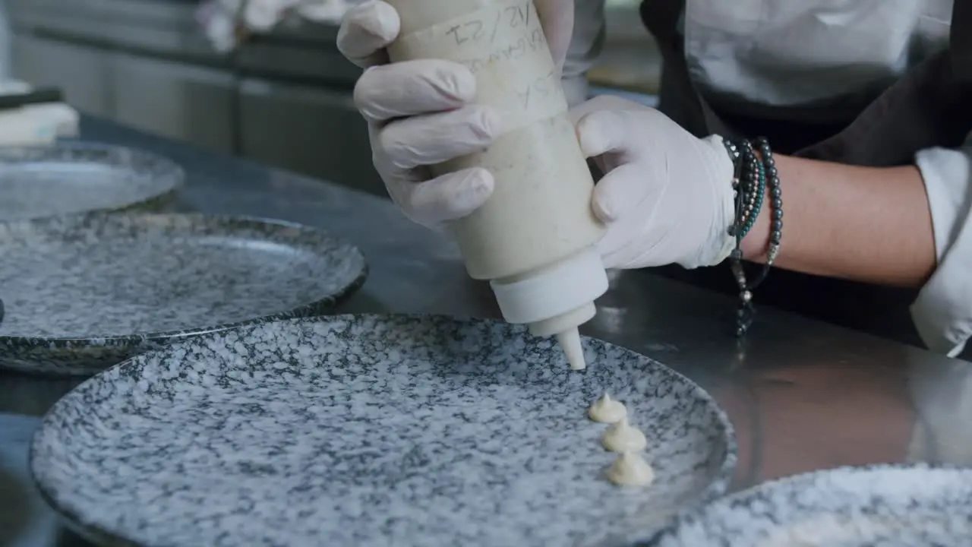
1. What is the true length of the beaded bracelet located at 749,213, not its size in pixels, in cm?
about 10.2 centimetres
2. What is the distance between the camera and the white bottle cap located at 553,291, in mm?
about 643 millimetres
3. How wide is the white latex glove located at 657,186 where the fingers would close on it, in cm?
about 10.1 centimetres
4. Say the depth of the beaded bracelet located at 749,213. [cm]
about 80.0 centimetres
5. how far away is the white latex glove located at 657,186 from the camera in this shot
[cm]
about 75.5 centimetres
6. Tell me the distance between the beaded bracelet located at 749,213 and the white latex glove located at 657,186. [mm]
about 70 millimetres
